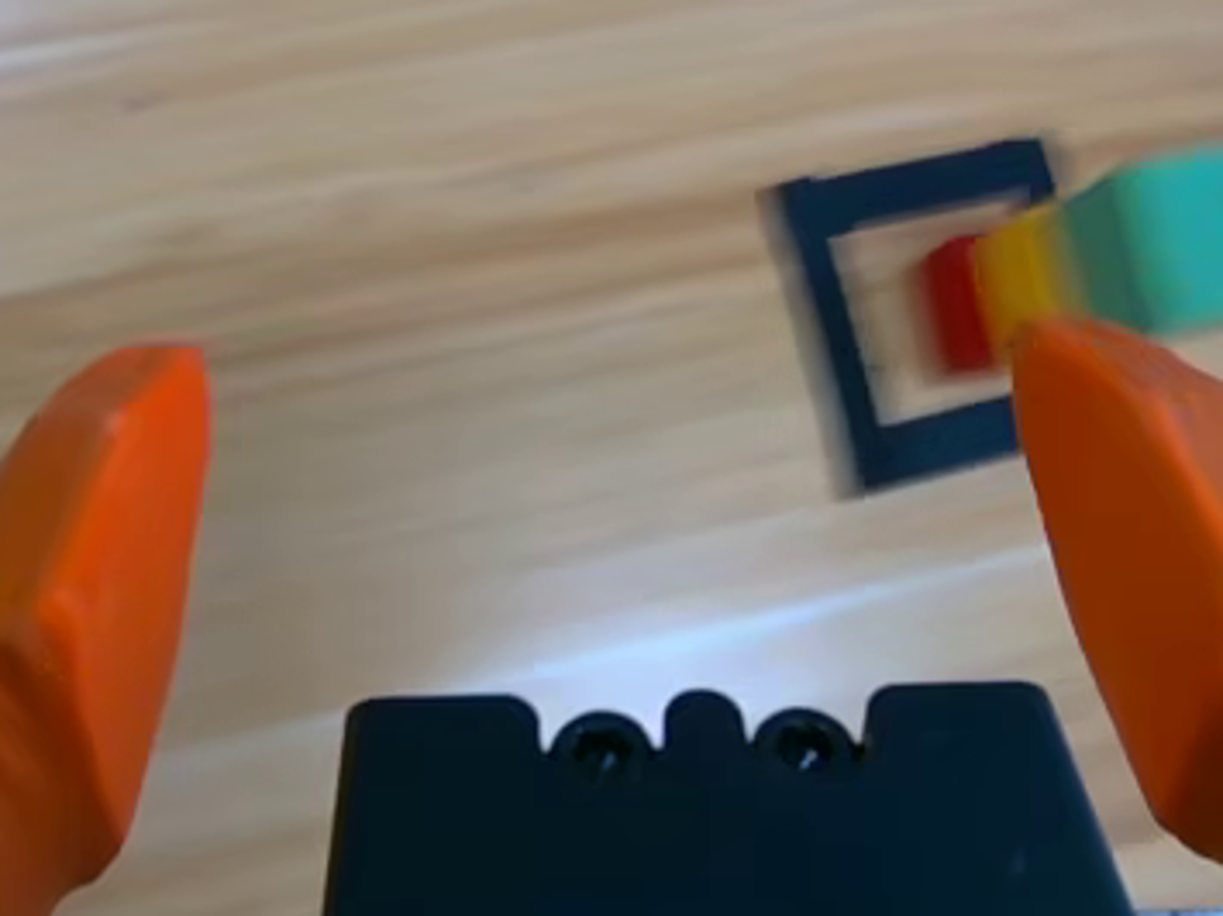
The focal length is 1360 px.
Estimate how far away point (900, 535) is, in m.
0.42
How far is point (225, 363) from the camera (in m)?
0.41
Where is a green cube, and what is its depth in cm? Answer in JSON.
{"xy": [1197, 239], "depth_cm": 32.0}
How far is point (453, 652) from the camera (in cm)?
39.6
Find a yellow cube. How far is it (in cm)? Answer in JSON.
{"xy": [1021, 266], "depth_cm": 37.5}
